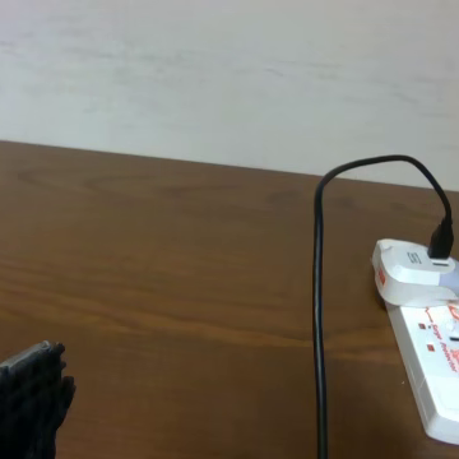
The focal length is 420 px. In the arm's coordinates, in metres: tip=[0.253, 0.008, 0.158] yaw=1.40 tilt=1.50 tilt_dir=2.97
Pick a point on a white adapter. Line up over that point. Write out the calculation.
White adapter: at (420, 282)
Going straight down, the gripper lands: below the image
Error right in the image ≈ 0.137 m
Error up in the image ≈ 0.206 m
Image right, in the arm's axes = (cos(yaw), sin(yaw)) = (cos(1.40), sin(1.40)) = (0.170, 0.985)
Image up, in the arm's axes = (-sin(yaw), cos(yaw)) = (-0.985, 0.170)
Move = error right × image right + error up × image up = 0.137 × (0.170, 0.985) + 0.206 × (-0.985, 0.170) = (-0.180, 0.170) m
Target = tip + move = (0.253, 0.008) + (-0.180, 0.170) = (0.073, 0.178) m
Distance to move = √((-0.180)² + 0.170²) = 0.248 m
Already lined up (within 0.02 m)? 0.248 ≥ 0.02, so no
